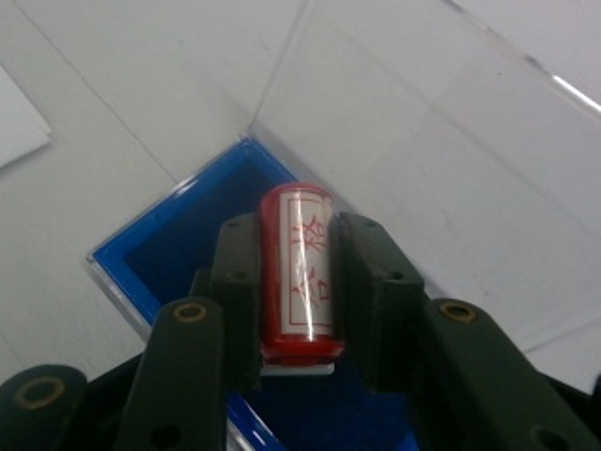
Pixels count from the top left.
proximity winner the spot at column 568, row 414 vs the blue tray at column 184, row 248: The spot at column 568, row 414
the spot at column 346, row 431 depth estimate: 14.1 cm
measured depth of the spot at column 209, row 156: 18.8 cm
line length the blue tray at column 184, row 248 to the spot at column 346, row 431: 8.7 cm
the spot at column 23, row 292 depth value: 15.2 cm
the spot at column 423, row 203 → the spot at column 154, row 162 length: 12.7 cm
